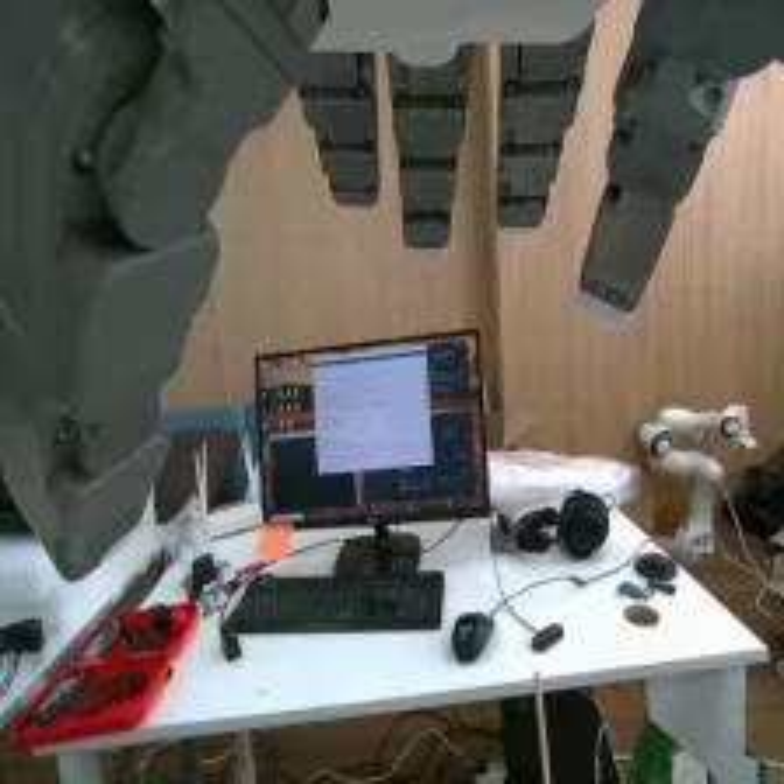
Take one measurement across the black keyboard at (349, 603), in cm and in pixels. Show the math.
Physical size ~ 42.0 cm
Edges: (239, 608), (441, 600)
Size in pixels = sqrt((441 - 239)**2 + (608 - 600)**2) = 202 px
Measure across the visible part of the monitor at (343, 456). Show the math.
Physical size ~ 52.3 cm
Edges: (260, 461), (483, 448)
Size in pixels = sqrt((483 - 260)**2 + (461 - 448)**2) = 223 px
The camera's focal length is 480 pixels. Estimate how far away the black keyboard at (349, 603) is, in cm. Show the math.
Distance from the camera = focal length * physical size / size in pixels = 480 * 42.0 / 202 = 99.8 cm
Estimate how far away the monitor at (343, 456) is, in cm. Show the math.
Distance from the camera = focal length * physical size / size in pixels = 480 * 52.3 / 223 = 112.6 cm
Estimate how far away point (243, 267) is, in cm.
279.3
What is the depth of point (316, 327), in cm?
282.2
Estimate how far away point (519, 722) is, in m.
1.024
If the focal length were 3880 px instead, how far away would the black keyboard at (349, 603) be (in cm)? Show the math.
Distance from the camera = focal length * physical size / size in pixels = 3880 * 42.0 / 202 = 806.7 cm
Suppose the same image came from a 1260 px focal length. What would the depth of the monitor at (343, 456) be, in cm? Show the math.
Distance from the camera = focal length * physical size / size in pixels = 1260 * 52.3 / 223 = 295.5 cm
